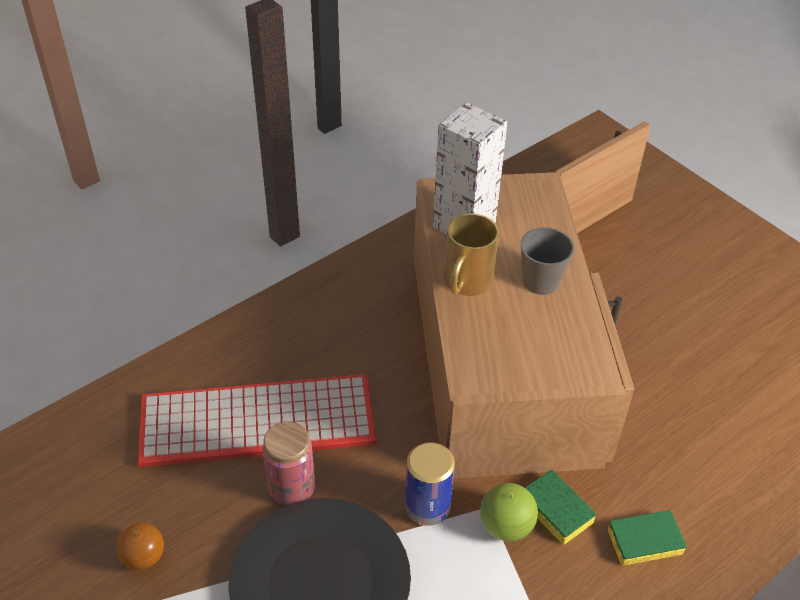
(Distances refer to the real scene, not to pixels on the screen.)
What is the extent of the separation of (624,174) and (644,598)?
0.798 m

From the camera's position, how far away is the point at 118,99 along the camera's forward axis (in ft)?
10.689

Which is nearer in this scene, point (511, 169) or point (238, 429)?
point (238, 429)

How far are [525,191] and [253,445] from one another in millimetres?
607

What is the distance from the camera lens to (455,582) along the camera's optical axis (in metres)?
1.410

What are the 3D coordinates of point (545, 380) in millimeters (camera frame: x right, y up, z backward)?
(203, -112, -1422)

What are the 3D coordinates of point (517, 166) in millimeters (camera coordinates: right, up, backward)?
(233, 265, -2020)

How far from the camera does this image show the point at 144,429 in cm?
156.1

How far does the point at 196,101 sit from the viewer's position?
325.8cm

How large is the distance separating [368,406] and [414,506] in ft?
0.699

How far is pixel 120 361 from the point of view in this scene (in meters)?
2.532

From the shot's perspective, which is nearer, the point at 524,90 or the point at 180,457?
the point at 180,457

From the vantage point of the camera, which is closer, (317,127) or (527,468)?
(527,468)

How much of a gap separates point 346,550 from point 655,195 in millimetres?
957

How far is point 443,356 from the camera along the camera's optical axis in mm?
1449

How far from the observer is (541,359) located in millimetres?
1448

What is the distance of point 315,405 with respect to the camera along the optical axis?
62.72 inches
